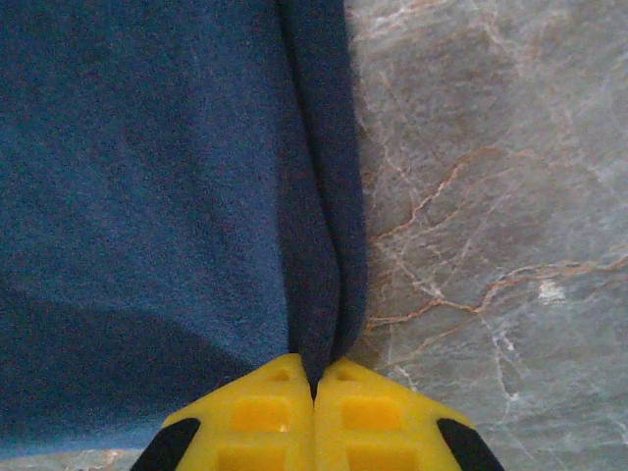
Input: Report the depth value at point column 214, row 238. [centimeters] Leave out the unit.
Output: 9.1
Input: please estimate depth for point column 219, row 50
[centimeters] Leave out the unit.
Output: 7.7
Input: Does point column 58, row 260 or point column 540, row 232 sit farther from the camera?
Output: point column 58, row 260
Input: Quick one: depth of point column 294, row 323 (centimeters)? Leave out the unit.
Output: 9.2
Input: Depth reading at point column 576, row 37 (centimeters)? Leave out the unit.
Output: 6.3
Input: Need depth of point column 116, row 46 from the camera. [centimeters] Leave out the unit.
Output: 8.1
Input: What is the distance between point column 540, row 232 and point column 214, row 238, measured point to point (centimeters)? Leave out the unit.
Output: 7.0
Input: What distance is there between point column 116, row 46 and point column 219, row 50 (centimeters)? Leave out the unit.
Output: 2.4
